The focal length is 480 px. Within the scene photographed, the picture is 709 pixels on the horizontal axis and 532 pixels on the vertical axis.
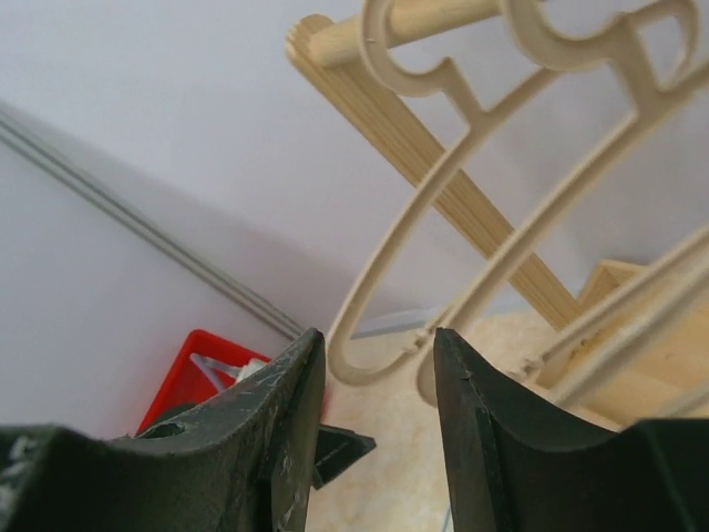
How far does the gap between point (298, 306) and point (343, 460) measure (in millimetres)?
595

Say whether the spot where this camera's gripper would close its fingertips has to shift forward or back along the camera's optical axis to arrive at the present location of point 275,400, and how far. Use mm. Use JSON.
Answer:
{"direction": "back", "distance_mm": 58}

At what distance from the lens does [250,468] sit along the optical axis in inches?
2.74

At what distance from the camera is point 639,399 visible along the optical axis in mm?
585

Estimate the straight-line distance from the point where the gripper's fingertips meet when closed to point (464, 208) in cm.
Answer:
38.3

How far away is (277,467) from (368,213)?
2.368 ft

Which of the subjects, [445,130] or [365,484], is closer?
[445,130]

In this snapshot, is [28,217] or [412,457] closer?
[412,457]

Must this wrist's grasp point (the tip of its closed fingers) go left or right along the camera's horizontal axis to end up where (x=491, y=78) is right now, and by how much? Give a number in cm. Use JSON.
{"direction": "right", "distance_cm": 15.3}

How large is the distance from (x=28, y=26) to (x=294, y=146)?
37.9 centimetres

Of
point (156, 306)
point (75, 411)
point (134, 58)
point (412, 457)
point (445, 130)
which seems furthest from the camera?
point (156, 306)

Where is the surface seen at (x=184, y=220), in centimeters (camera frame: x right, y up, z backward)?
(-32.5, 8.9, -95.1)

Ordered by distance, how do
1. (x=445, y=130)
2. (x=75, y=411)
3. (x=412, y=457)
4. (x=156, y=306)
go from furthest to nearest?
(x=156, y=306), (x=75, y=411), (x=412, y=457), (x=445, y=130)

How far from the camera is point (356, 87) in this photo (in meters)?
0.418

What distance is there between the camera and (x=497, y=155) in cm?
63.5

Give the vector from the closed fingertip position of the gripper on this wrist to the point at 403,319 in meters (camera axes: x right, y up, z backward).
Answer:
(0.096, -0.091, -0.853)

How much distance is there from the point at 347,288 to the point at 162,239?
0.381 meters

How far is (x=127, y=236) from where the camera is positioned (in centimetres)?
96.4

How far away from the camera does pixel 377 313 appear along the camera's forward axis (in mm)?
1038

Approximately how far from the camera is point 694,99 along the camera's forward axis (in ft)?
1.607

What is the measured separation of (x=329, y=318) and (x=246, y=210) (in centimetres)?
35.9

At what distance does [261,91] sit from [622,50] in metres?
0.524

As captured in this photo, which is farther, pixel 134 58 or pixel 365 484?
pixel 365 484

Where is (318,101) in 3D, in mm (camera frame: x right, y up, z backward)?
(-47, 219, -645)

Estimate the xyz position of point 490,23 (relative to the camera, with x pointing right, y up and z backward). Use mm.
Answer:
(146, 261, -505)

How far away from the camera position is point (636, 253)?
68.4cm

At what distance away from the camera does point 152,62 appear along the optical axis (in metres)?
0.668
